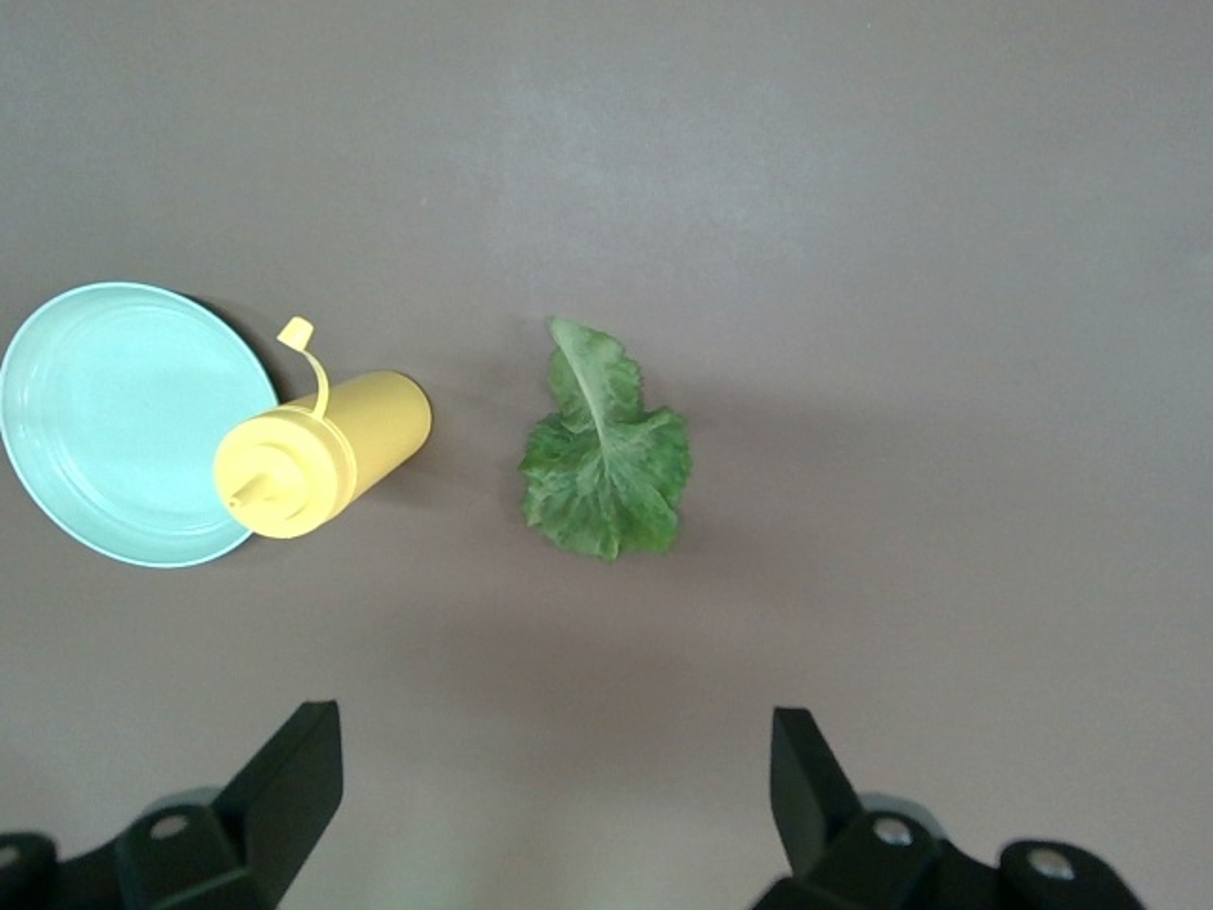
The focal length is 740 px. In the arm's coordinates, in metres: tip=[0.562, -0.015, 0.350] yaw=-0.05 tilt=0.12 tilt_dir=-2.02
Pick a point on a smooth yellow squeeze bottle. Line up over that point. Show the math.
Smooth yellow squeeze bottle: at (296, 463)
Where the gripper would land: (612, 436)
Gap right in the image ≈ -0.144 m
Gap up in the image ≈ 0.017 m, ignoring height (the point only appears below the landing spot because of the viewpoint)
Image right, in the arm's axes = (cos(yaw), sin(yaw)) = (cos(-0.05), sin(-0.05)) = (0.999, -0.050)
Image up, in the arm's axes = (-sin(yaw), cos(yaw)) = (0.050, 0.999)
Move = gap right · image right + gap up · image up = -0.144 · (0.999, -0.050) + 0.017 · (0.050, 0.999) = (-0.143, 0.024) m
Goal = tip + move = (0.562, -0.015) + (-0.143, 0.024) = (0.419, 0.009) m
Length of the move = √((-0.143)² + 0.024²) = 0.145 m
Lined up to begin with (within 0.02 m)? 0.145 ≥ 0.02, so no
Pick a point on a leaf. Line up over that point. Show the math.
Leaf: at (603, 469)
Where the gripper would land: (612, 436)
Gap right in the image ≈ -0.006 m
Gap up in the image ≈ -0.023 m
Image right, in the arm's axes = (cos(yaw), sin(yaw)) = (cos(-0.05), sin(-0.05)) = (0.999, -0.050)
Image up, in the arm's axes = (-sin(yaw), cos(yaw)) = (0.050, 0.999)
Move = gap right · image right + gap up · image up = -0.006 · (0.999, -0.050) + (-0.023) · (0.050, 0.999) = (-0.007, -0.023) m
Goal = tip + move = (0.562, -0.015) + (-0.007, -0.023) = (0.555, -0.038) m
Length of the move = √((-0.007)² + (-0.023)²) = 0.024 m
Lined up to begin with (within 0.02 m)? 0.024 ≥ 0.02, so no
